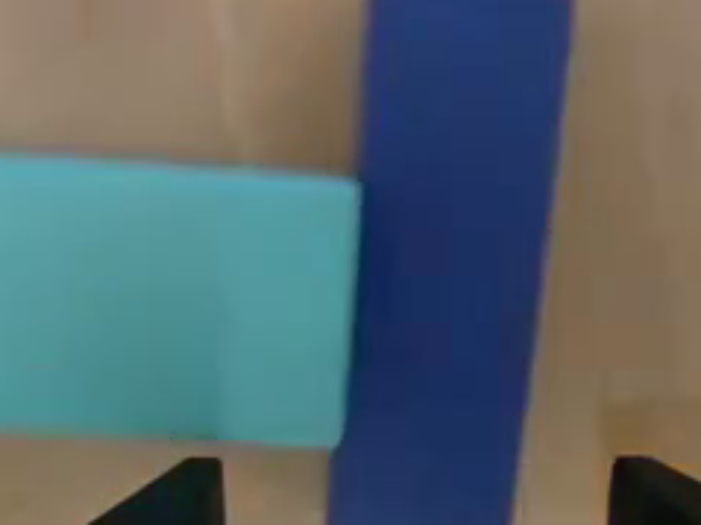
### What's the distance to the surface at [218, 259] from the camera position? No need to be exact.
Approximately 4 inches.

### What's the distance from my viewpoint to the surface at [629, 16]? No need to be exact.
Approximately 6 inches.

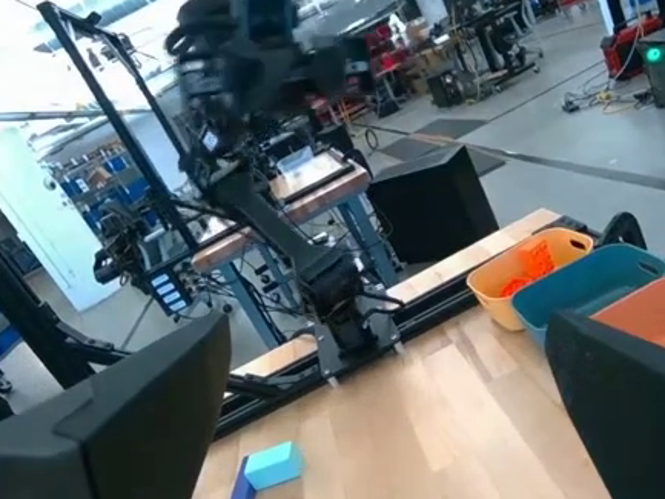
### What's the distance to the surface at [74, 333] from the camera position? No need to be exact.
Approximately 27 inches.

### What's the distance from my viewpoint to the surface at [426, 462]? No need to be exact.
Approximately 20 inches.

